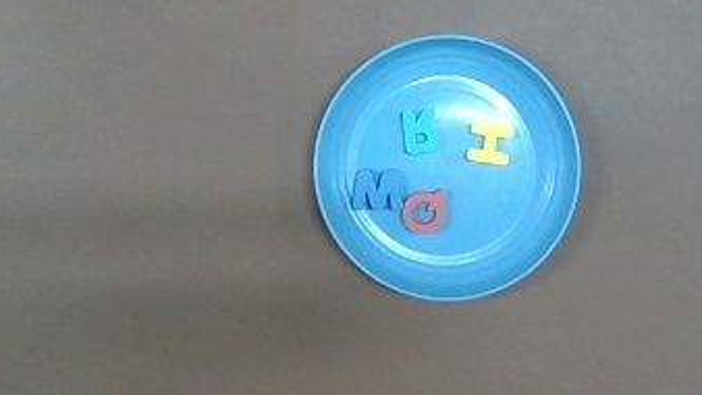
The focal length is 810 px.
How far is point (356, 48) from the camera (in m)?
0.624
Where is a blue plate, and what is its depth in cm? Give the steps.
Pixel: (445, 146)
Opposite edges: (314, 168), (580, 168)
Span in the image = 580 − 314 = 266 px
Physical span ≈ 19.8 cm
Depth = focal length × physical span / span in the image = 810 × 19.8 / 266 = 60.3 cm
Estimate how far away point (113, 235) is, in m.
0.634
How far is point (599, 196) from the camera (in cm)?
61.5
